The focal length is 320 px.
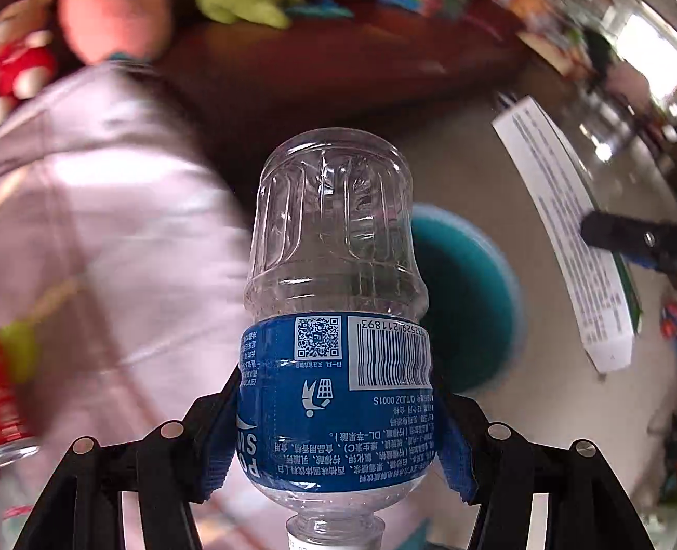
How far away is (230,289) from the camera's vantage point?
214 millimetres

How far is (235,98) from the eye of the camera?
0.48 meters

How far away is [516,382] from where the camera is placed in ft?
2.49

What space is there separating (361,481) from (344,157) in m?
0.10

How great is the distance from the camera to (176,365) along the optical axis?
0.607 ft

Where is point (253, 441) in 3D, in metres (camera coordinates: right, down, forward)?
(-0.024, 0.047, 0.079)

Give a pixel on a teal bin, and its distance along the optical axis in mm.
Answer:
(462, 306), 436 mm

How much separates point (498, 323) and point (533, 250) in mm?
860

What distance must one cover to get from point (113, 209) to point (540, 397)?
103.5 cm

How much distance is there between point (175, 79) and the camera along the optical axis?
1.522 ft

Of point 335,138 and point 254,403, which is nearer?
point 254,403

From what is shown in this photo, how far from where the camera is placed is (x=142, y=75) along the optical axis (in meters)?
0.33

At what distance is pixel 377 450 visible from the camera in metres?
0.07

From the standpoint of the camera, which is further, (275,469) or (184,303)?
(184,303)

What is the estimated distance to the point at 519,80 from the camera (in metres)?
1.31

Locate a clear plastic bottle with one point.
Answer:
(337, 275)

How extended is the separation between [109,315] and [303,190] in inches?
7.33

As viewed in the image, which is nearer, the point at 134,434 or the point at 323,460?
the point at 323,460

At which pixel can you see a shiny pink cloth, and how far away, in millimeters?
[82,242], 210 millimeters

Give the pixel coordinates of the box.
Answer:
(566, 232)

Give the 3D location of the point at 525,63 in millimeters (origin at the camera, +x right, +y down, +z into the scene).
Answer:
(970, -1115, 1175)
